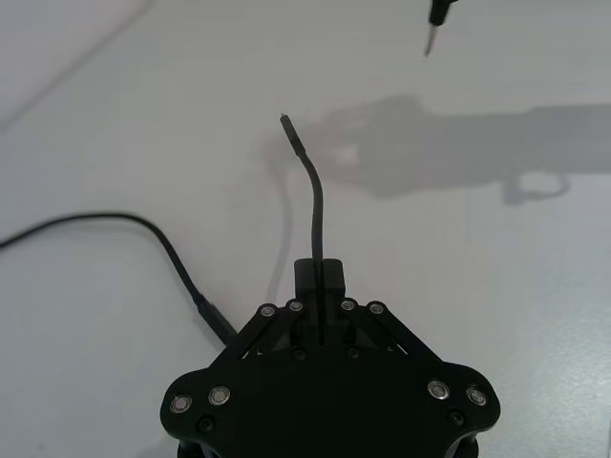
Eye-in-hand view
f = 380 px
Q: Is the camera closer to the spot at pixel (535, 15) than to the spot at pixel (555, 327)?
[1] Yes [2] No
A: [2]
Q: What depth would a depth sensor at the camera report for the spot at pixel (326, 148)?
[1] 7.0 cm [2] 14.8 cm [3] 31.1 cm [4] 65.6 cm
A: [3]
Q: Compute the depth of the spot at pixel (141, 205) in camera coordinates.
[1] 4.1 cm [2] 28.5 cm [3] 14.9 cm [4] 7.8 cm
A: [2]
Q: 40 cm: is the spot at pixel (26, 289) farther than that from the camera?
[1] Yes [2] No
A: [2]
Q: Find the depth of the spot at pixel (310, 436).
[1] 8.8 cm [2] 5.6 cm
A: [1]
Q: Estimate the real-world distance between the spot at pixel (555, 327) and the spot at pixel (573, 221).
[1] 15.4 cm [2] 2.6 cm [3] 8.5 cm [4] 4.7 cm
A: [3]
